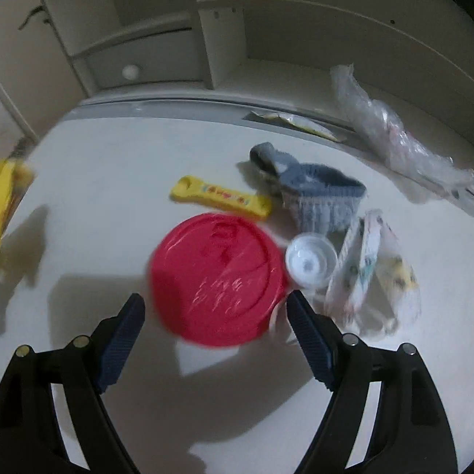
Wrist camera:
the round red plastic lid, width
7.9 centimeters.
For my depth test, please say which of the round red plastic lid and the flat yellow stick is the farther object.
The flat yellow stick.
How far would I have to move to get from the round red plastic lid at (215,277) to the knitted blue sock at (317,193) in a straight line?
7.7 centimeters.
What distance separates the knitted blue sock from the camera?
11.9 centimeters.
